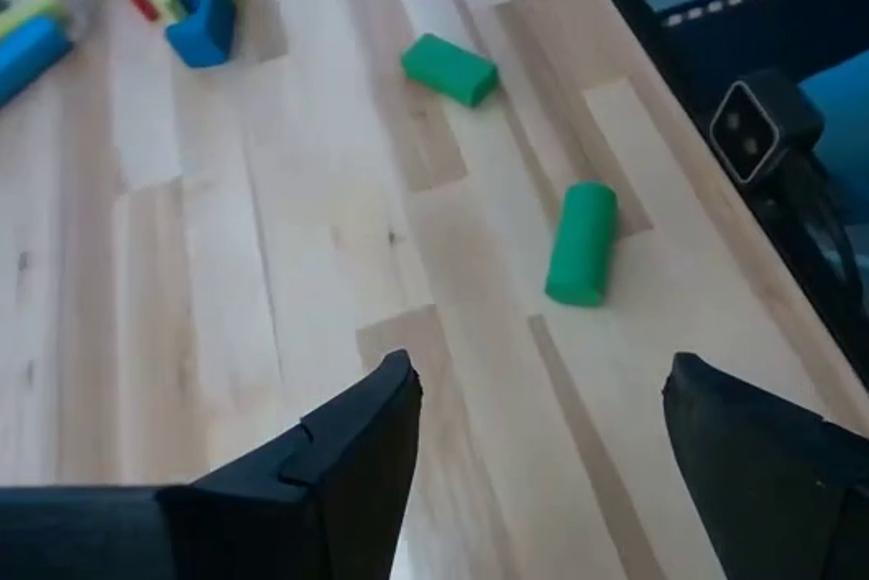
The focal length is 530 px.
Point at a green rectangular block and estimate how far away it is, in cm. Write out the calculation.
Position in the image: (450, 69)
Opposite edges: (407, 49), (494, 91)
Size in pixels = √((494 − 407)² + (91 − 49)²) = 97 px
True size ≈ 6.6 cm
Depth = focal length × true size ÷ size in pixels = 530 × 6.6 ÷ 97 = 36.1 cm
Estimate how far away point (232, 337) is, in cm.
29.3
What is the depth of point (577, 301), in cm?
27.8
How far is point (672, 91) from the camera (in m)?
0.34
